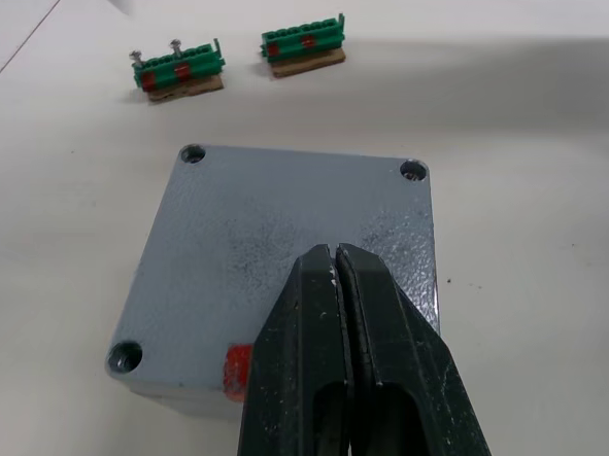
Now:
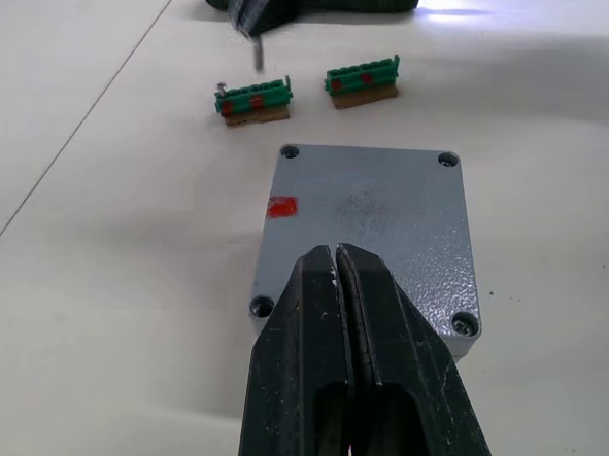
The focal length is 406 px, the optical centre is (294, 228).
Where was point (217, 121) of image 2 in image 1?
[139, 97]
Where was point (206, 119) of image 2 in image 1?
[125, 96]
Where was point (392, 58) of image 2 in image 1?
[336, 17]
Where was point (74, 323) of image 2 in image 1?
out of view
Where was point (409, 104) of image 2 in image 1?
[357, 70]
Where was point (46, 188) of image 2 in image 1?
out of view
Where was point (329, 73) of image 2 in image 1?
[264, 36]
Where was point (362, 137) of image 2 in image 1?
[304, 109]
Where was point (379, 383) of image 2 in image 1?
on the gripper
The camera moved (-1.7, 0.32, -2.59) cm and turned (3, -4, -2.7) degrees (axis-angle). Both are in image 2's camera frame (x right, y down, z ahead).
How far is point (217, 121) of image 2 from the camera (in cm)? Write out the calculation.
Match in image 1: (139, 97)
Lens distortion: small
With the camera's turn undone = (139, 97) rotated by (-3, 4, 2.7) degrees = (178, 117)
Disparity in x = 178 - 217 = -39 px
Pixels from centre = 178 - 294 = -116 px
Depth = (focal length * move right - pixels from centre * move ahead) / disparity = (406 * (-1.7) - (-116) * (-2.59)) / (-39) = (-690.2 - 300.44) / (-39) = -990.64 / (-39) = 25.4 cm
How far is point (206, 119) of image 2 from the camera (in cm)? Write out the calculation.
Match in image 1: (125, 96)
Lens distortion: small
With the camera's turn undone = (125, 96) rotated by (-3, 4, 2.7) degrees = (165, 115)
Disparity in x = 165 - 206 = -41 px
Pixels from centre = 165 - 294 = -129 px
Depth = (focal length * move right - pixels from centre * move ahead) / disparity = (406 * (-1.7) - (-129) * (-2.59)) / (-41) = (-690.2 - 334.11) / (-41) = -1024.31 / (-41) = 25.0 cm
